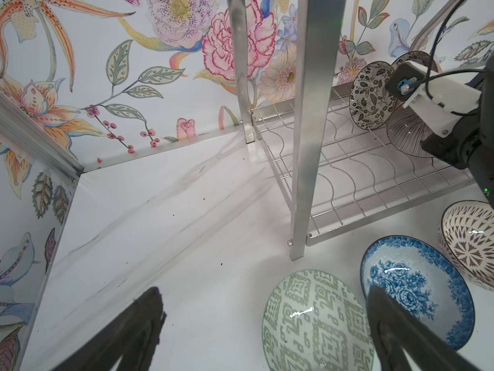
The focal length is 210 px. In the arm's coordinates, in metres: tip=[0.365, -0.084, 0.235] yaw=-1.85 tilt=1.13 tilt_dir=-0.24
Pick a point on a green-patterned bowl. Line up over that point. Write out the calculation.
Green-patterned bowl: at (314, 321)
Going straight down, the gripper lands at: (277, 335)
Offset right in the image ≈ 0.051 m
Offset up in the image ≈ 0.016 m
Image right, in the arm's axes = (cos(yaw), sin(yaw)) = (cos(-1.85), sin(-1.85)) = (-0.276, -0.961)
Image up, in the arm's axes = (-sin(yaw), cos(yaw)) = (0.961, -0.276)
Move = offset right · image right + offset up · image up = 0.051 · (-0.276, -0.961) + 0.016 · (0.961, -0.276) = (0.001, -0.053) m
Goal = tip + move = (0.365, -0.084) + (0.001, -0.053) = (0.366, -0.137) m
Length of the move = √(0.001² + (-0.053)²) = 0.053 m
Lined up to begin with (within 0.02 m)? 0.053 ≥ 0.02, so no
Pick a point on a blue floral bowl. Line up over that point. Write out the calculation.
Blue floral bowl: at (420, 289)
Going straight down, the gripper lands at: (277, 335)
Offset right in the image ≈ 0.195 m
Offset up in the image ≈ 0.045 m
Image right, in the arm's axes = (cos(yaw), sin(yaw)) = (cos(-1.85), sin(-1.85)) = (-0.276, -0.961)
Image up, in the arm's axes = (-sin(yaw), cos(yaw)) = (0.961, -0.276)
Move = offset right · image right + offset up · image up = 0.195 · (-0.276, -0.961) + 0.045 · (0.961, -0.276) = (-0.011, -0.200) m
Goal = tip + move = (0.365, -0.084) + (-0.011, -0.200) = (0.354, -0.284) m
Length of the move = √((-0.011)² + (-0.200)²) = 0.200 m
Lined up to begin with (within 0.02 m)? 0.200 ≥ 0.02, so no
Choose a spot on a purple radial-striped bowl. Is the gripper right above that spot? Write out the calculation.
Purple radial-striped bowl: at (404, 131)
Going straight down, the gripper lands at: (277, 335)
Offset right in the image ≈ 0.241 m
Offset up in the image ≈ 0.271 m
Image right, in the arm's axes = (cos(yaw), sin(yaw)) = (cos(-1.85), sin(-1.85)) = (-0.276, -0.961)
Image up, in the arm's axes = (-sin(yaw), cos(yaw)) = (0.961, -0.276)
Move = offset right · image right + offset up · image up = 0.241 · (-0.276, -0.961) + 0.271 · (0.961, -0.276) = (0.194, -0.306) m
Goal = tip + move = (0.365, -0.084) + (0.194, -0.306) = (0.559, -0.390) m
Length of the move = √(0.194² + (-0.306)²) = 0.362 m
Lined up (within 0.02 m)? 0.362 ≥ 0.02, so no
